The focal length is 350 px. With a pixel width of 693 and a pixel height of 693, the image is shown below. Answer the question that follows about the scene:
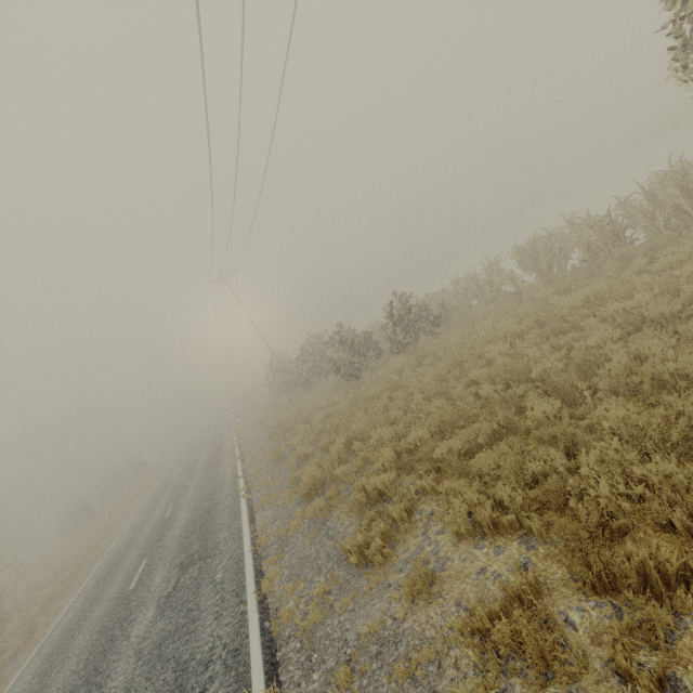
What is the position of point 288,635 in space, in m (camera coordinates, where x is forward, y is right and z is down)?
(5.04, -0.84, 4.19)

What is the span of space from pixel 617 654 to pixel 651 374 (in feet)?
12.2

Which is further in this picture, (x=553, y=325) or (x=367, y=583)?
(x=553, y=325)

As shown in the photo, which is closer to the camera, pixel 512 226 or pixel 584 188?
pixel 584 188

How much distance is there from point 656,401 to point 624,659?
3.52 metres

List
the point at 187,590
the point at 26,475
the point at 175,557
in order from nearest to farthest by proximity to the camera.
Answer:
the point at 187,590 → the point at 175,557 → the point at 26,475

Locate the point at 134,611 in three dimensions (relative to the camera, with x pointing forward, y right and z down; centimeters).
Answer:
(838, -512, 640)

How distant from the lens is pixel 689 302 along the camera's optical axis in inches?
244

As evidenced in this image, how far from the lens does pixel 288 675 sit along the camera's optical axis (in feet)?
14.5

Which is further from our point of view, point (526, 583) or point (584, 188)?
point (584, 188)

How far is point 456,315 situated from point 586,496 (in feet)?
43.3

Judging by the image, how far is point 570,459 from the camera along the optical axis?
16.6 feet

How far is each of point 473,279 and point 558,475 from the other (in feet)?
41.8

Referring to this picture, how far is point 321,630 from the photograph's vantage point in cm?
479

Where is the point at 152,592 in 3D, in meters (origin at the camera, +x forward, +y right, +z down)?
(8.75, -4.91, 6.22)

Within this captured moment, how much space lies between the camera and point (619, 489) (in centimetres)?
365

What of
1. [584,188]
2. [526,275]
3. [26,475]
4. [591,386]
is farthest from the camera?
[26,475]

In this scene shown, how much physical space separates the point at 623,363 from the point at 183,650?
28.4ft

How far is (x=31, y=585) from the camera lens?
65.5 feet

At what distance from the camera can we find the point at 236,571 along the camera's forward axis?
7340 mm

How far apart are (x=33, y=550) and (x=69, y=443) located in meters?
16.2
